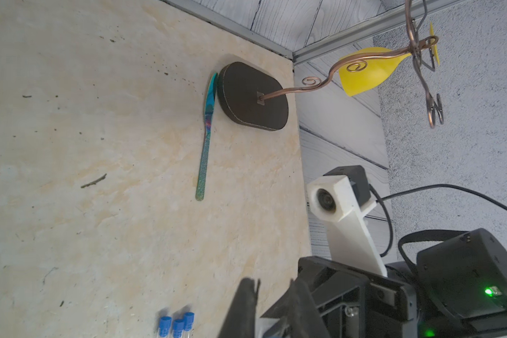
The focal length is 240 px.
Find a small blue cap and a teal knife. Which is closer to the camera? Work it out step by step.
Small blue cap: pixel (178, 325), depth ≈ 35.2 cm
Teal knife: pixel (212, 84), depth ≈ 45.4 cm
Comparison: 35.2 < 45.4
Closer to the camera: small blue cap
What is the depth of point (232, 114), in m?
0.469
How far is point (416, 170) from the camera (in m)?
0.597
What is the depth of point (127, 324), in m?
0.309
